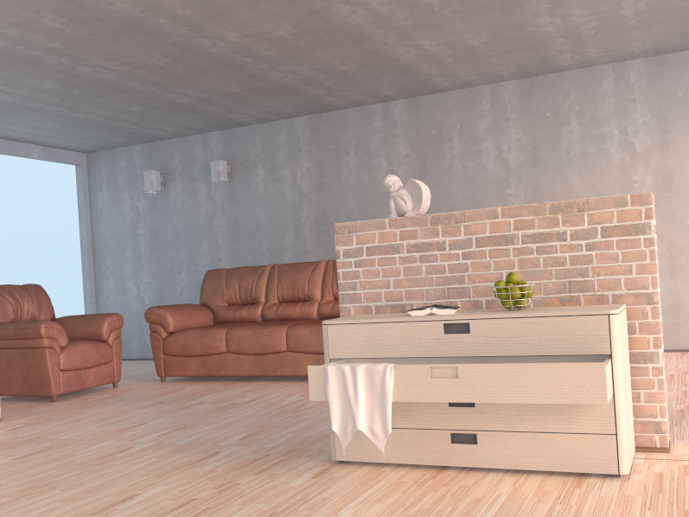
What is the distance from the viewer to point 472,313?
314cm

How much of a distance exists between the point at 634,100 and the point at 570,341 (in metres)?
4.42

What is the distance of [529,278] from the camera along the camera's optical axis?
3.36 metres

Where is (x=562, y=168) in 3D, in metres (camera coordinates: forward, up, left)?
(6.86, 0.79, -1.91)

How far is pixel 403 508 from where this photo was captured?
2.57 meters

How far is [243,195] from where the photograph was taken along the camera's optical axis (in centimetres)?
816

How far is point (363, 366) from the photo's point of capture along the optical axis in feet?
9.65

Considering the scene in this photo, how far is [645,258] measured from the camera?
3.18 metres

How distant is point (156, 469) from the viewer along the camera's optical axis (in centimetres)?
331

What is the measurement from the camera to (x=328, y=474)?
3083mm

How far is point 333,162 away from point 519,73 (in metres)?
1.98

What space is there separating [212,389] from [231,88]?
2.56m

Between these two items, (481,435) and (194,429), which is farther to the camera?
(194,429)

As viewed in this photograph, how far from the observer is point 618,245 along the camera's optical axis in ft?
10.6

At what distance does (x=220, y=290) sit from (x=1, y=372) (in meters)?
2.05

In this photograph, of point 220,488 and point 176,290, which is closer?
point 220,488

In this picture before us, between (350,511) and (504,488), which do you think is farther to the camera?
(504,488)

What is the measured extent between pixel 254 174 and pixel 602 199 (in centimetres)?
530

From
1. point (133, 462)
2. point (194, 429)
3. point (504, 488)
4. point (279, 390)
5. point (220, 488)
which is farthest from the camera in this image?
point (279, 390)

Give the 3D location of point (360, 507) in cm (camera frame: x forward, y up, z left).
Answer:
(261, -85, -5)

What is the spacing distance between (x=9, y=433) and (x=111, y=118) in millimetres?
3749

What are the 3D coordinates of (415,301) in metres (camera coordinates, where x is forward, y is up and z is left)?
(3.57, -0.20, -0.33)

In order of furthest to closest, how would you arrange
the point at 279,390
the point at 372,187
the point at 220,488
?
the point at 372,187 > the point at 279,390 > the point at 220,488
